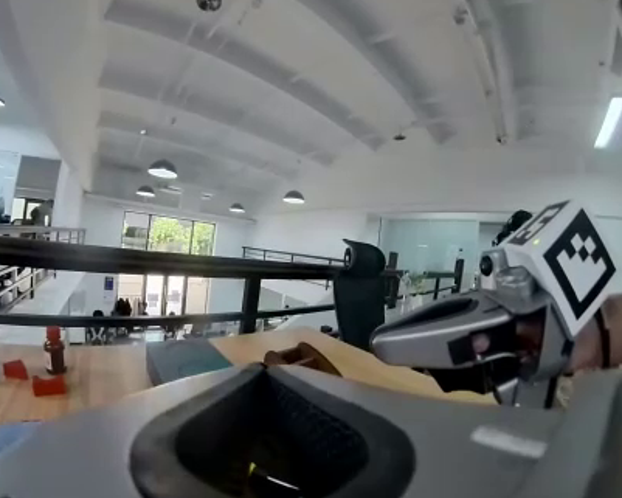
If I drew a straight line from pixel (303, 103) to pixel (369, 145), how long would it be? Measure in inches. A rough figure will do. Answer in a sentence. The distance from pixel (303, 103) to pixel (369, 145) is 79 in.
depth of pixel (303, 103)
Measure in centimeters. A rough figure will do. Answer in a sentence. Along the camera's viewing axis, pixel (303, 103) is 367 cm out.
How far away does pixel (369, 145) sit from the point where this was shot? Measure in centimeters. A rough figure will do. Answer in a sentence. The estimated depth of pixel (369, 145) from the camera is 508 cm.
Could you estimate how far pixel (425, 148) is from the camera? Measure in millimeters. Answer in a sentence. Relative to the camera, pixel (425, 148) sits at a depth of 4707 mm.
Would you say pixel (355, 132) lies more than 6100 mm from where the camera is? no
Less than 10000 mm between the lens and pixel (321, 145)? yes
